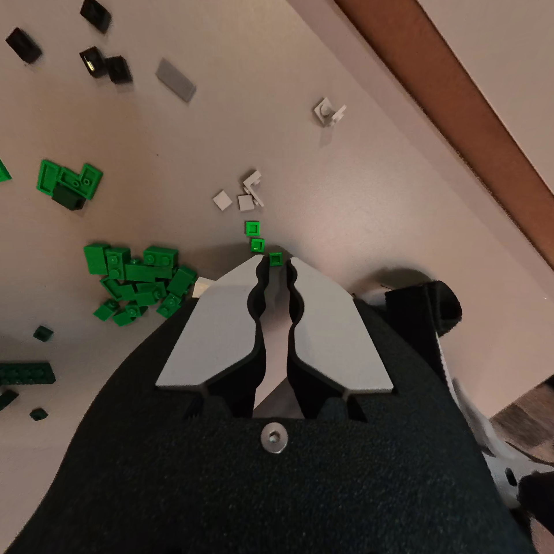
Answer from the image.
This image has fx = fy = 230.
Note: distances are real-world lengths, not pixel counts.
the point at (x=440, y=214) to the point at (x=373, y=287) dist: 6 cm
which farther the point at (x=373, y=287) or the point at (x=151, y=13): The point at (x=373, y=287)
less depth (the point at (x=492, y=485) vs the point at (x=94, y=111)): The point at (x=492, y=485)
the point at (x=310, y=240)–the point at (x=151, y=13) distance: 12 cm
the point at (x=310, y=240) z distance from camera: 14 cm
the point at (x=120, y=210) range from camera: 13 cm
